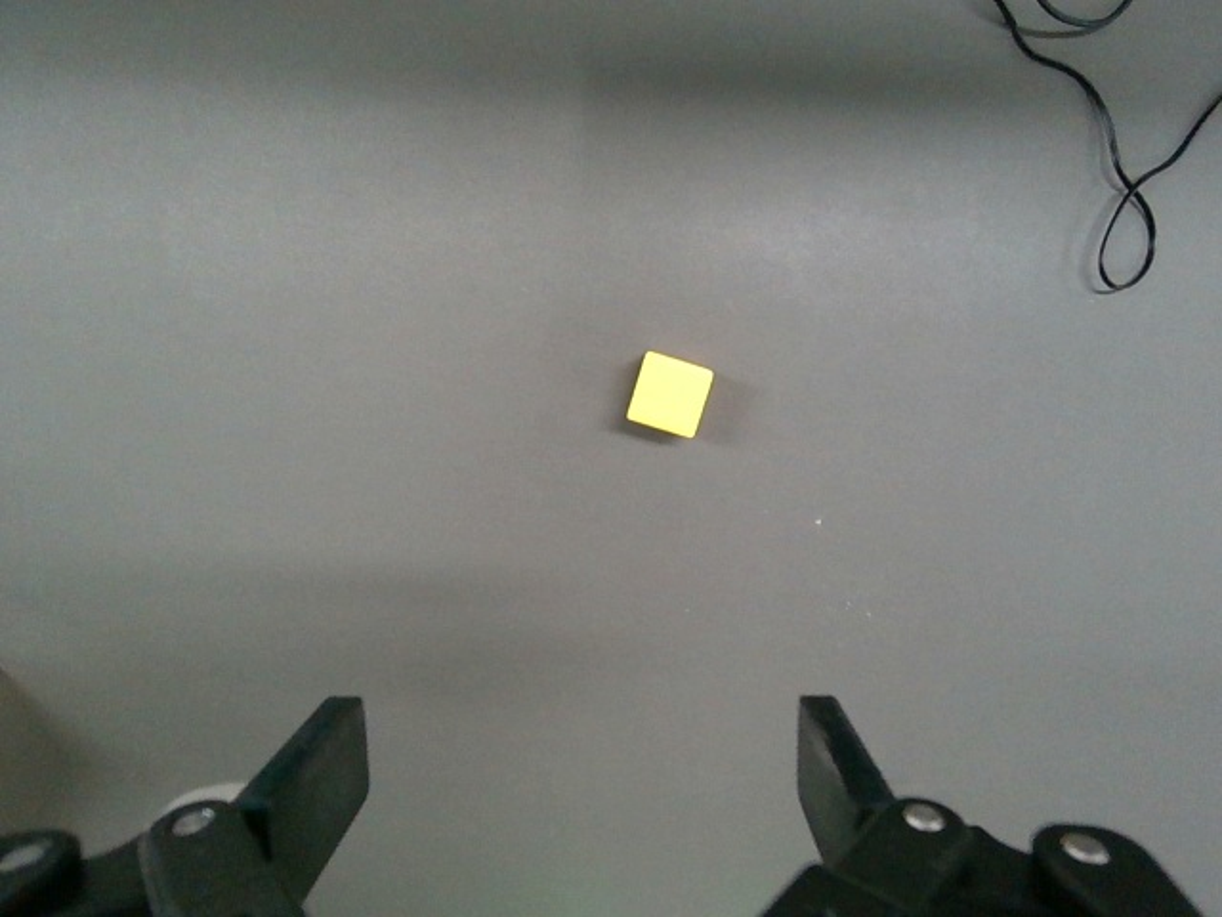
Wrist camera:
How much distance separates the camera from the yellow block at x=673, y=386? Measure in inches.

I'd estimate 20.3 inches.

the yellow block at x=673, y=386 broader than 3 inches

nope

